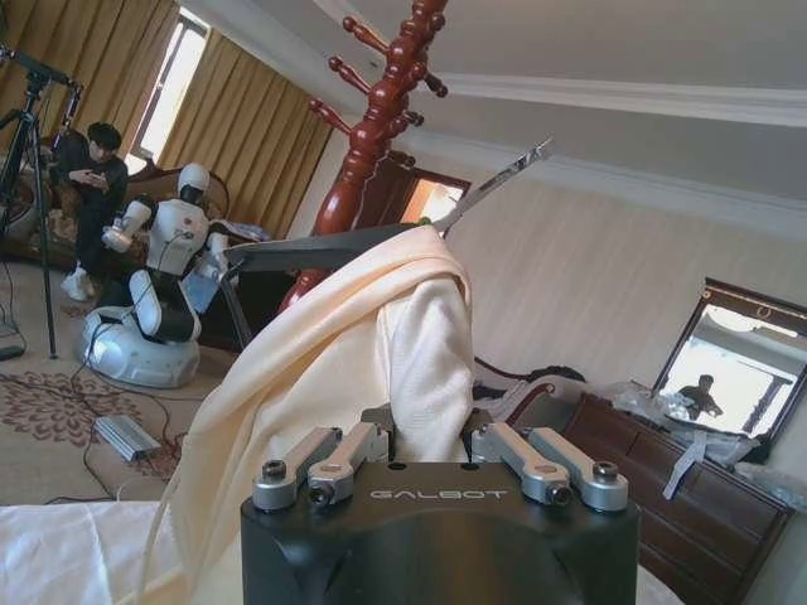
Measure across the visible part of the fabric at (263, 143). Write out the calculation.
True size ≈ 144.1 cm
Edges: (181, 107), (315, 166)
Size in the image = √((315 - 181)² + (166 - 107)²) = 146 px
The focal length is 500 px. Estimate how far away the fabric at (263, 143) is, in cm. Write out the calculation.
Depth = focal length · true size / size in the image = 500 · 144.1 / 146 = 493.5 cm
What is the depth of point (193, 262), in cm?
288.9
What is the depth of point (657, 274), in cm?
352.9
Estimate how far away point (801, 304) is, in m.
2.936
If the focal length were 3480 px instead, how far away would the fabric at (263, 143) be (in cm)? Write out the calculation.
Depth = focal length · true size / size in the image = 3480 · 144.1 / 146 = 3434.7 cm
